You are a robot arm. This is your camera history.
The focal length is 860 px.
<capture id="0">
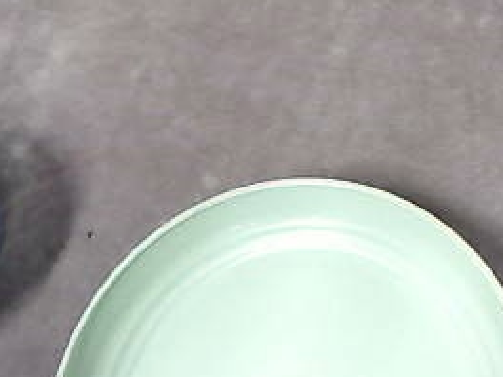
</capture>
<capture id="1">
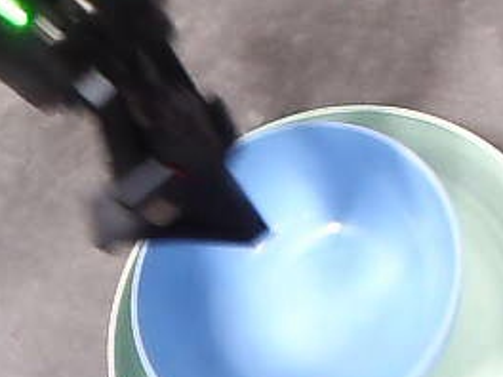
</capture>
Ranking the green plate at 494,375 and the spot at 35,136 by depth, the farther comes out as the spot at 35,136.
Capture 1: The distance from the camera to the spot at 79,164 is 47.6 centimetres.
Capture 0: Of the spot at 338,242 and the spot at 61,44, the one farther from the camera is the spot at 61,44.
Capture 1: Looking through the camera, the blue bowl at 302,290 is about 38.9 centimetres away.
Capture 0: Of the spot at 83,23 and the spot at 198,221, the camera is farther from the spot at 83,23.
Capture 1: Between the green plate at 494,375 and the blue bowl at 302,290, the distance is 9.1 centimetres.
